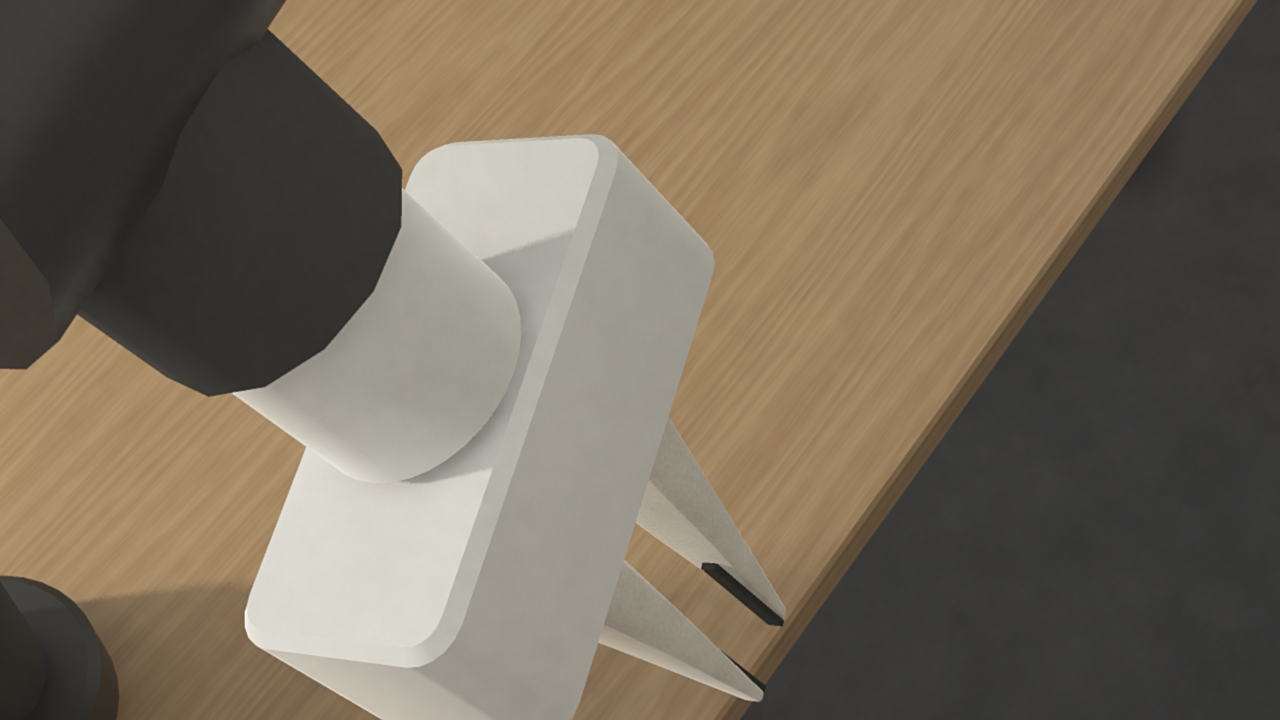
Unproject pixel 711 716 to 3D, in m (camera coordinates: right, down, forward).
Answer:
(0.028, 0.140, 0.812)

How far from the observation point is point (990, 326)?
2.977 ft

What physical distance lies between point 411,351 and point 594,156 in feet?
0.210

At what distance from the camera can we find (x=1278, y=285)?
1878 millimetres

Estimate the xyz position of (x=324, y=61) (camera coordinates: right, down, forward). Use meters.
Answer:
(-0.155, -0.146, 1.013)

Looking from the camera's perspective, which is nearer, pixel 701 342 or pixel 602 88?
pixel 701 342

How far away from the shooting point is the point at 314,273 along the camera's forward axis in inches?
13.05

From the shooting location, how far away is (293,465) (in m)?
0.885

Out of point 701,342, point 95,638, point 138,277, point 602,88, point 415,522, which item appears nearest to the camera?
point 138,277

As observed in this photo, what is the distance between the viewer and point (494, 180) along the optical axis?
409 mm

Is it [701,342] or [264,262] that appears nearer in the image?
[264,262]

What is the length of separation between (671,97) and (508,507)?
63.8 cm

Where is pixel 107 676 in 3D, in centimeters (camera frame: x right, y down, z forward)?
(-20.9, 12.4, 81.0)

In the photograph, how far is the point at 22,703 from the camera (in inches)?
30.75

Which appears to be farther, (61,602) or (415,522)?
(61,602)

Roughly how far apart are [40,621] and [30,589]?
1.6 cm

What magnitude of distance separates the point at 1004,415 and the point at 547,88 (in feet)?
3.002

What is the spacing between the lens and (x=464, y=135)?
0.982m

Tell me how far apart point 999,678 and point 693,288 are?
4.326 ft

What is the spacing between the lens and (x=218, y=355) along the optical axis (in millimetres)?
335

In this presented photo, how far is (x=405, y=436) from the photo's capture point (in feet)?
1.202

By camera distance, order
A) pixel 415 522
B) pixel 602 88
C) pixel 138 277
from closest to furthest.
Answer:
pixel 138 277, pixel 415 522, pixel 602 88

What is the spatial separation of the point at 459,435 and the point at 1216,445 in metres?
1.515
